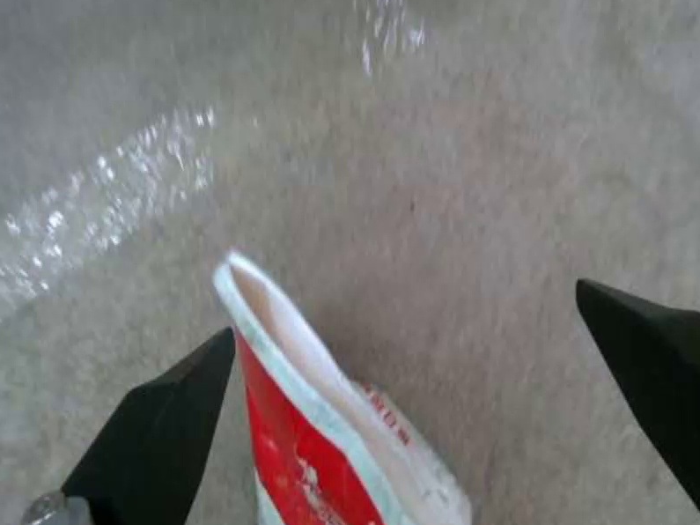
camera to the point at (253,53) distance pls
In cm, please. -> In camera coordinates, the point at (253,53) has a depth of 25.2 cm.
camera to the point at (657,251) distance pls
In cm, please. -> In camera coordinates, the point at (657,251) has a depth of 22.0 cm.
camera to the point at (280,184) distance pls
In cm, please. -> In camera coordinates, the point at (280,184) has a depth of 23.4 cm.
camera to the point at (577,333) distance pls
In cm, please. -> In camera coordinates, the point at (577,333) has a depth of 21.2 cm.
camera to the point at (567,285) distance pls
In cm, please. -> In camera coordinates, the point at (567,285) has a depth of 21.8 cm.
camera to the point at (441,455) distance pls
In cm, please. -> In camera coordinates, the point at (441,455) has a depth of 20.3 cm.
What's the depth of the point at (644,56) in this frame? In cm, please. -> In this image, the depth of the point at (644,56) is roughly 24.5 cm.
